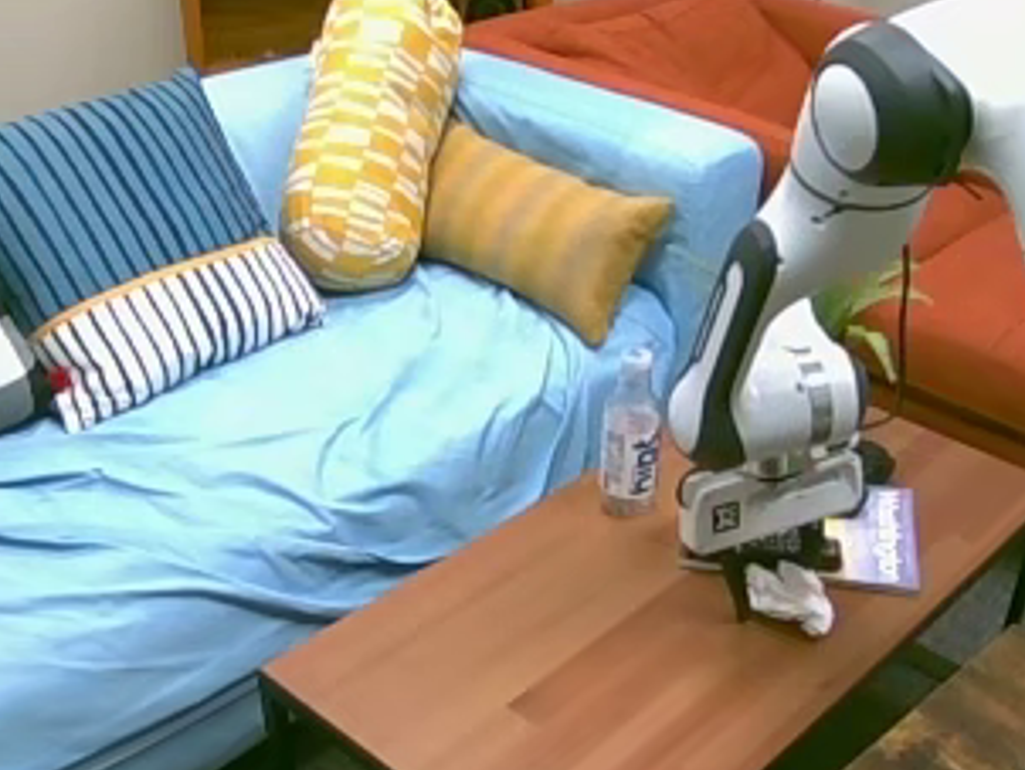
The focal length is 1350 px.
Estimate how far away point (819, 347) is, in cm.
121.2
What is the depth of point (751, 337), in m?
1.097
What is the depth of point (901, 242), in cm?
103.8
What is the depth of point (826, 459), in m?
1.348
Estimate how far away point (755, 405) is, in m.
1.166
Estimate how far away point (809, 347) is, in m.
1.214
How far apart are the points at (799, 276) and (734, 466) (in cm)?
19.7
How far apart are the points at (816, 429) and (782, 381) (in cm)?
5.3
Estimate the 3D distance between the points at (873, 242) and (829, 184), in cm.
5.6
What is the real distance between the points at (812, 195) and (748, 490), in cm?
38.1
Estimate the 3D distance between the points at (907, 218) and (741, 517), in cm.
40.8
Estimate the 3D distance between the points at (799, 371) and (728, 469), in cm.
10.7
